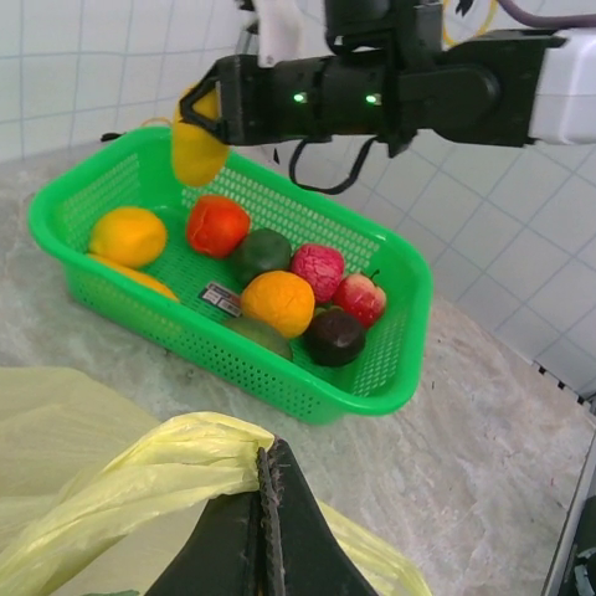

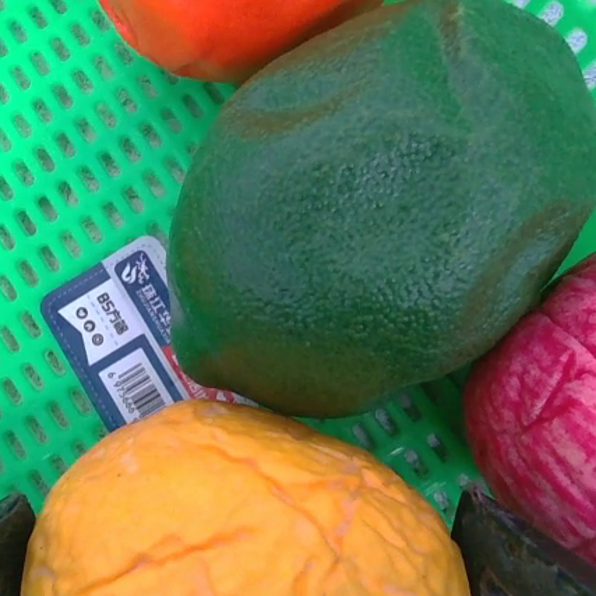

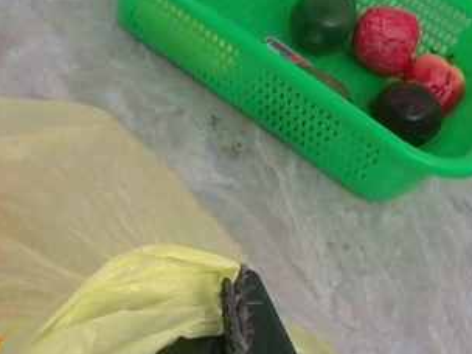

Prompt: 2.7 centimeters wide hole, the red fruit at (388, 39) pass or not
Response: nope

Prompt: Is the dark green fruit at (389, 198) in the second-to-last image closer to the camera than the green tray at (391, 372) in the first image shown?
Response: yep

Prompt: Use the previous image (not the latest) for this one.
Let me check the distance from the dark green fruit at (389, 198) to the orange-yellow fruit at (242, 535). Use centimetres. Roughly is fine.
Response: approx. 5 centimeters

